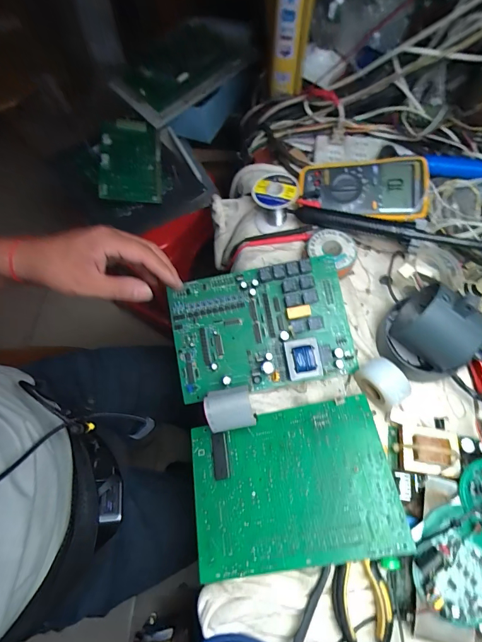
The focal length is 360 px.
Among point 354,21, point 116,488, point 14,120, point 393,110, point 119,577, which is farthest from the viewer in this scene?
point 14,120

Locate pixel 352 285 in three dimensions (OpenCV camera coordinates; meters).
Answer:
(0.160, -0.051, 0.510)

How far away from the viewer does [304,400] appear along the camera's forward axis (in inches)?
17.59

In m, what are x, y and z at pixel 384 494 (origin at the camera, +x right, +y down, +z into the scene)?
(0.149, 0.180, 0.369)

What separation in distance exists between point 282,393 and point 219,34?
82.1 centimetres

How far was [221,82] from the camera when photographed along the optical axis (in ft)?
2.449

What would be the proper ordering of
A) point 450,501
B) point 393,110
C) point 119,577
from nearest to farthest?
1. point 450,501
2. point 119,577
3. point 393,110

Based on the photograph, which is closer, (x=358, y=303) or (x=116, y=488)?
(x=116, y=488)

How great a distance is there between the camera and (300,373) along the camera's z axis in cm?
42.7

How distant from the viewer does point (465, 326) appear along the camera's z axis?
15.11 inches

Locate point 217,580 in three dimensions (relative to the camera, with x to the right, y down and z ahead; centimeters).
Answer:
(-2.4, 26.7, 36.6)

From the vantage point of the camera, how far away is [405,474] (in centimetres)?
39.4

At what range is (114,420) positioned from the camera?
51.1 cm

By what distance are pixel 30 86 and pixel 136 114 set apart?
77.3 cm

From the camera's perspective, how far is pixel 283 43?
57.2cm

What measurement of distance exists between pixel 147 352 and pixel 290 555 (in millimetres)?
412

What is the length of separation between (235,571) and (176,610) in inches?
29.46

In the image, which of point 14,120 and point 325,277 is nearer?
point 325,277

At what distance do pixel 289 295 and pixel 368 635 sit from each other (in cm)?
37.0

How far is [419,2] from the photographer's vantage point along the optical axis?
58.3 cm

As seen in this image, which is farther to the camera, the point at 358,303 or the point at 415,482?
the point at 358,303

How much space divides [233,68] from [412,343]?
67.7cm

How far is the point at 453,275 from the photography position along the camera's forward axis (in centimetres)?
48.5
